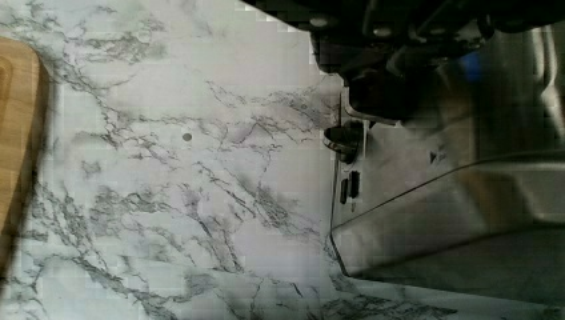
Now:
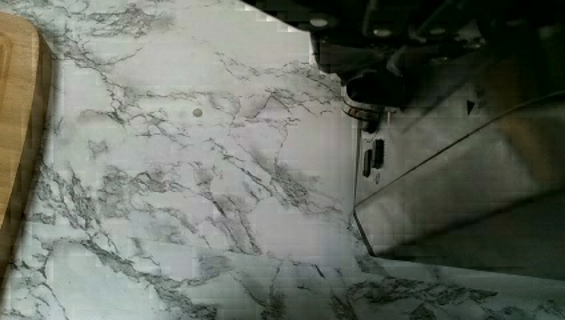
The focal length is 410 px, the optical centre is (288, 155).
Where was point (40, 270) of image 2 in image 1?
[31, 285]
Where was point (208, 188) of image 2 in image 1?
[195, 209]
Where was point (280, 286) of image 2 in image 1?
[260, 303]
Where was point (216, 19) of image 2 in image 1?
[207, 49]
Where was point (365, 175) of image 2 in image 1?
[342, 202]
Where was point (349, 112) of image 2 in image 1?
[329, 145]
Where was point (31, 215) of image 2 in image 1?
[24, 232]
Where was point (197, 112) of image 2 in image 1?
[187, 137]
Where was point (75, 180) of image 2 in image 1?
[68, 199]
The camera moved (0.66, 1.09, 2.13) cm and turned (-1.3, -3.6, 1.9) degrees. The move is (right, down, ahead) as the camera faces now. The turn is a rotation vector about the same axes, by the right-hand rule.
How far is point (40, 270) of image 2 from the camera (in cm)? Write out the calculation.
Match in image 1: (31, 285)
Lens distortion: small
Without the rotation = (31, 285) rotated by (1.3, 3.6, -1.9) degrees = (71, 278)
Disparity in x = 71 − 40 = 31 px
Pixels from centre = 71 − 288 = -217 px
Depth = (focal length × move right − pixels from centre × move ahead) ÷ disparity = (410 × 0.66 − (-217) × 2.13) ÷ 31 = (270.6 − (-462.21)) ÷ 31 = 732.81 ÷ 31 = 23.6 cm
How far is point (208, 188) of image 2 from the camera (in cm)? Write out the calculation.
Match in image 1: (195, 209)
Lens distortion: small
Without the rotation = (195, 209) rotated by (1.3, 3.6, -1.9) degrees = (224, 202)
Disparity in x = 224 − 208 = 16 px
Pixels from centre = 224 − 288 = -64 px
Depth = (focal length × move right − pixels from centre × move ahead) ÷ disparity = (410 × 0.66 − (-64) × 2.13) ÷ 16 = (270.6 − (-136.32)) ÷ 16 = 406.92 ÷ 16 = 25.4 cm
